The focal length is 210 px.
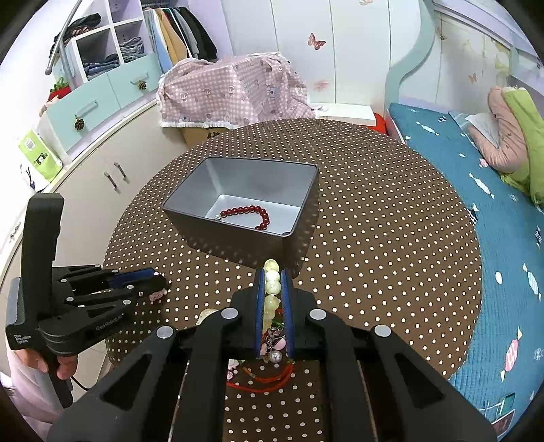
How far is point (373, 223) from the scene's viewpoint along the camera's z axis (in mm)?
224

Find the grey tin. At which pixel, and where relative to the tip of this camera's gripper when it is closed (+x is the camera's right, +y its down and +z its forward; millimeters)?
(238,242), offset (-30, -18, 51)

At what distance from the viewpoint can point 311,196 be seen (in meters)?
0.187

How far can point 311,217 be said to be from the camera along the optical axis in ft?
0.672

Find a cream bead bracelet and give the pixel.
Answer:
(273, 286)

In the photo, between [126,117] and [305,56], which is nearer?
[126,117]

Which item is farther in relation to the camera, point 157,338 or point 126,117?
point 126,117

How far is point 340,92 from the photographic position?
4.146ft

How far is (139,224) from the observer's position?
0.293 m

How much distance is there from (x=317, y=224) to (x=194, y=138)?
1.098m

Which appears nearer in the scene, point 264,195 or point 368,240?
point 368,240

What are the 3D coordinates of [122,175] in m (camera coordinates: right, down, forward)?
(-0.687, -0.212, 0.777)

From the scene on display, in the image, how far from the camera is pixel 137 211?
31.6 cm

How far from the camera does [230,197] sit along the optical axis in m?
0.289

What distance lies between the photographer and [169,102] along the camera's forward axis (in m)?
0.889

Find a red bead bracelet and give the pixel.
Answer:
(253, 209)

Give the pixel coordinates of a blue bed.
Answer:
[476, 190]

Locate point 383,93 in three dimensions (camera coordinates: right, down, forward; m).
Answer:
(0.805, -0.920, 1.143)

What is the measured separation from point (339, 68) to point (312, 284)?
1524 millimetres

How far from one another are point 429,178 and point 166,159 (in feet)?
3.821

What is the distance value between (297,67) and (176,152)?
101.9cm
